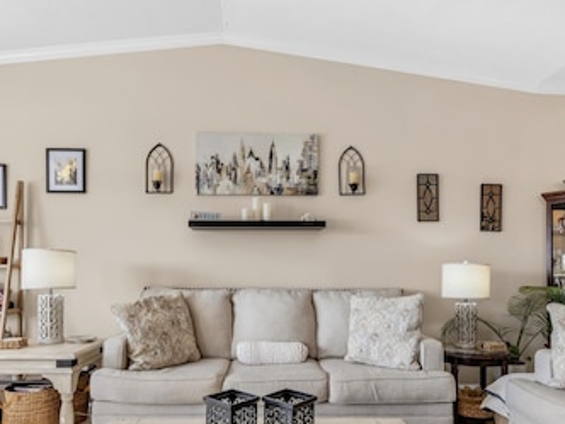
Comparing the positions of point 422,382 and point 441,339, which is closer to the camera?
point 422,382

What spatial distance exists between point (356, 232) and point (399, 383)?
4.61 feet

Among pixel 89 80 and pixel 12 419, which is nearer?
pixel 12 419

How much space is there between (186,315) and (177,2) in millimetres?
2151

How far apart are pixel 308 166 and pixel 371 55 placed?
103cm

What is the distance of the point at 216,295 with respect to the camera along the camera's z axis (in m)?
3.33

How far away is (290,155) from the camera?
378 centimetres

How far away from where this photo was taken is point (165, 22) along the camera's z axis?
11.9 ft

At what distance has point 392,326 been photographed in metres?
2.93

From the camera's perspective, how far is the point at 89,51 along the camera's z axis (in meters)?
3.82

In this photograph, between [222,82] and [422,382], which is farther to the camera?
[222,82]

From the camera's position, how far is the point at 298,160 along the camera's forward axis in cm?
378

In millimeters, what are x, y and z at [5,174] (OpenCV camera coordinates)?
(-2155, -274, 3656)

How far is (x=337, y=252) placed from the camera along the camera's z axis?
3732mm

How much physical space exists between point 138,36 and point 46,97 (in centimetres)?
87

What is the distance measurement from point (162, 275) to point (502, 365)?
8.33ft

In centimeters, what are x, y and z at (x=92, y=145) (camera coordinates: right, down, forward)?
(-150, -50, 374)

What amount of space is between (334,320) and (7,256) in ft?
8.33

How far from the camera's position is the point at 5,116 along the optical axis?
3.72 meters

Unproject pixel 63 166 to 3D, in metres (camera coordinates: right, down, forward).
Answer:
(-1.71, -0.34, 3.69)

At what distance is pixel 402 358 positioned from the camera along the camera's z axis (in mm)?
2799
